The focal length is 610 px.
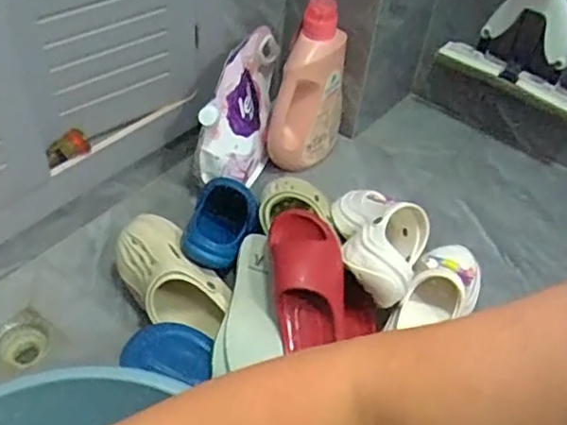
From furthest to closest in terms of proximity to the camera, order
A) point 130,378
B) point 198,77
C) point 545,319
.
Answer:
1. point 198,77
2. point 130,378
3. point 545,319

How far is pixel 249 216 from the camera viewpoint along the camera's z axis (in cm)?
101.1

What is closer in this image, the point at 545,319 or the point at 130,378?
the point at 545,319

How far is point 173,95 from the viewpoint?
3.769ft

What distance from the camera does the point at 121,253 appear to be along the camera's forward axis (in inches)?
37.43

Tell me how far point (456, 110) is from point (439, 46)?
15.0cm

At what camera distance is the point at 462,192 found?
49.82 inches

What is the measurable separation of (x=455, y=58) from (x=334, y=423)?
121.5cm

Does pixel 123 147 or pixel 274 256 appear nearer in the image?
pixel 274 256

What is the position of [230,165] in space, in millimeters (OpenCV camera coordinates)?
(-98, -86, 1125)

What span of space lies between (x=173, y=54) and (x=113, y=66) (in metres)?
0.119

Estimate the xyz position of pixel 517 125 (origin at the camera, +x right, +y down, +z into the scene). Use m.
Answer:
(0.510, -0.190, 1.339)

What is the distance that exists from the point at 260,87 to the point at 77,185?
40.3 cm

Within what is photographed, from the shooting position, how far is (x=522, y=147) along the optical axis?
54.02 inches

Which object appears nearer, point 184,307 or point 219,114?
point 184,307

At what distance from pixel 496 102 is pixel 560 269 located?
0.394 meters

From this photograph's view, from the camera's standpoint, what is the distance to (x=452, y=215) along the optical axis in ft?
3.991

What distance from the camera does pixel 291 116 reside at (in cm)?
116.4

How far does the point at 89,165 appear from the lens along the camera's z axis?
3.517ft

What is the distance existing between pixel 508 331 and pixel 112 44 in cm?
94.8

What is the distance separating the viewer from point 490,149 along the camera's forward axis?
137.7cm

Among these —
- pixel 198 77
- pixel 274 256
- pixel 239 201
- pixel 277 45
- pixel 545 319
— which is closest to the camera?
pixel 545 319

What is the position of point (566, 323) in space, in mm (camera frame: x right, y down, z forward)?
(117, 46, 254)
